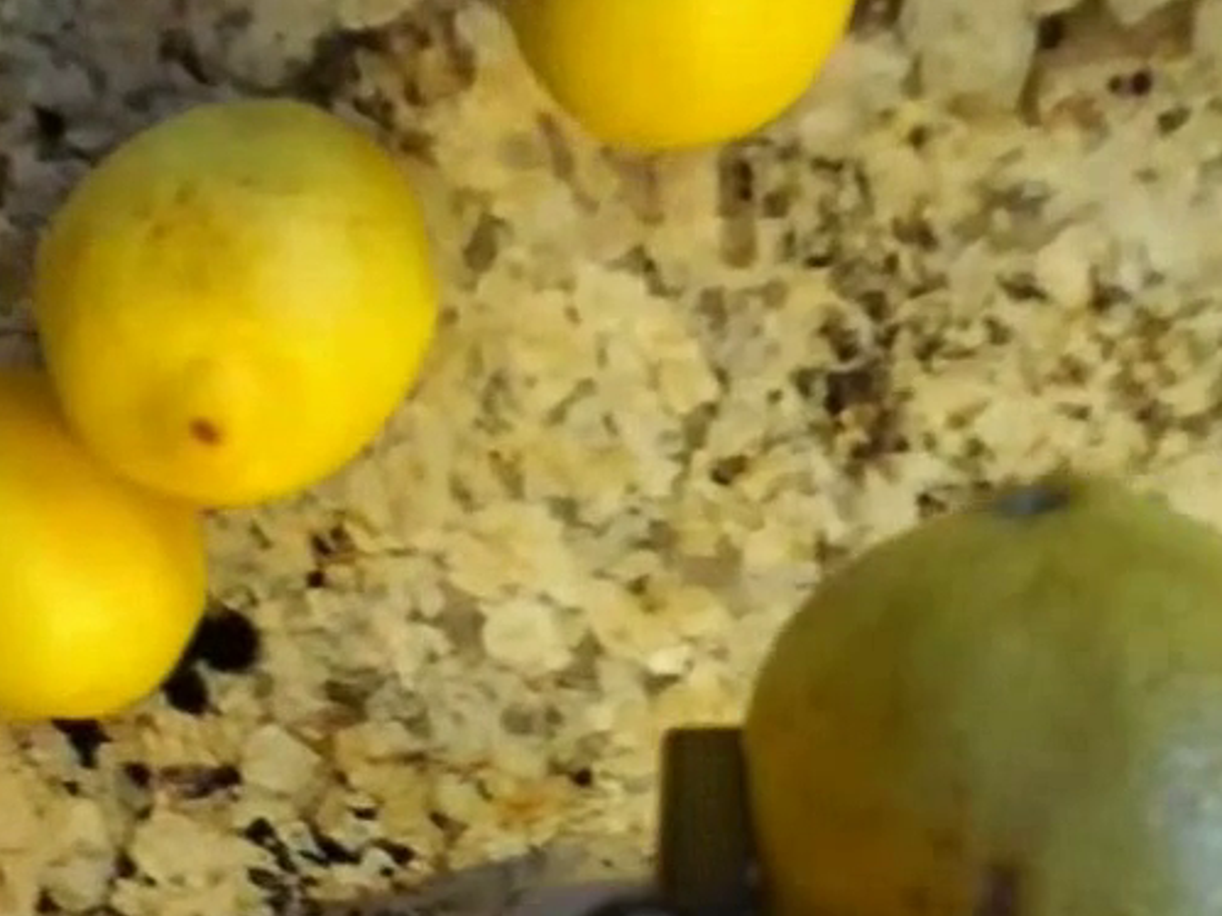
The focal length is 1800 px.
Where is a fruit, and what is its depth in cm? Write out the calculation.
Pixel: (236, 265)
Edge pixels: (47, 366), (428, 239)
Size in pixels = sqrt((428 - 47)^2 + (366 - 239)^2) = 402 px
Real size: about 6.4 cm
Depth = focal length * real size / size in pixels = 1800 * 6.4 / 402 = 28.7 cm
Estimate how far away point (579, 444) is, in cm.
34.2
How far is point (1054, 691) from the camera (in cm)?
13.5
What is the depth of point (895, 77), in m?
0.303
